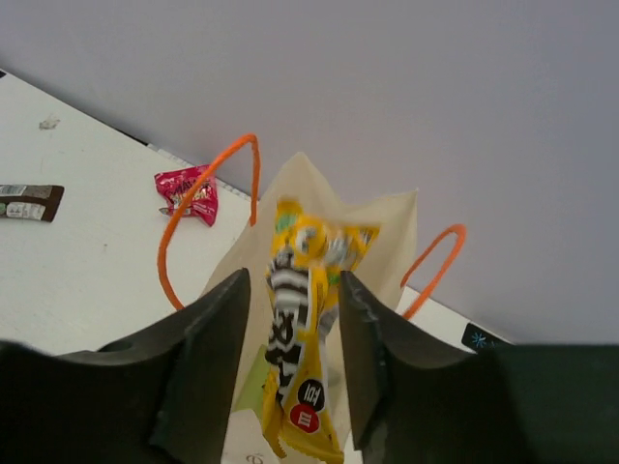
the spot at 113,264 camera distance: 50.4 centimeters
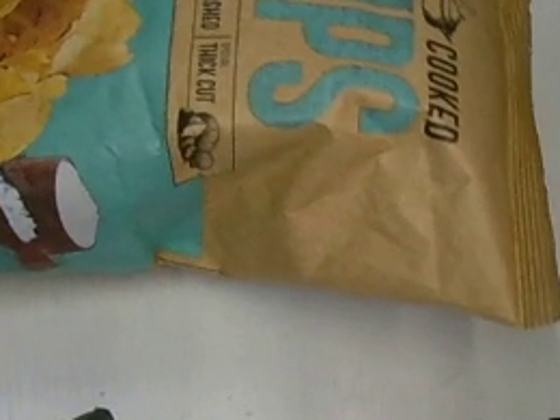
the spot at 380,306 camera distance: 35.2 centimeters
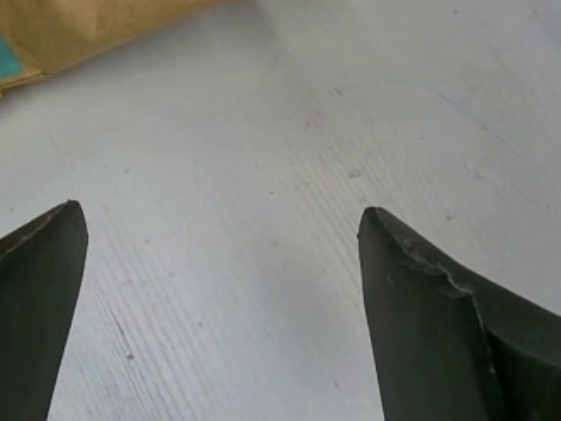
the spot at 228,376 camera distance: 30.6 centimeters
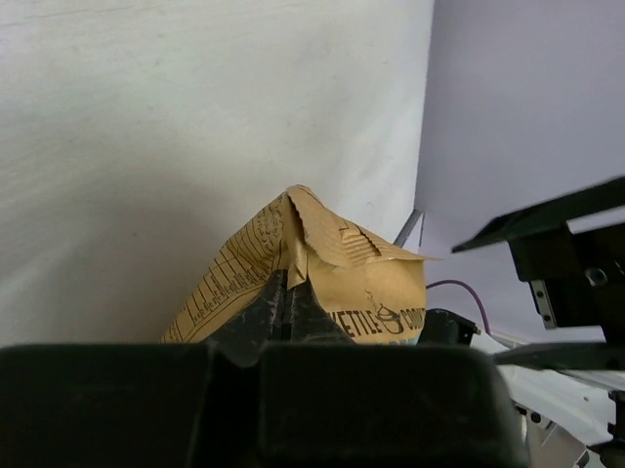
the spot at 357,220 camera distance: 44.8 centimeters
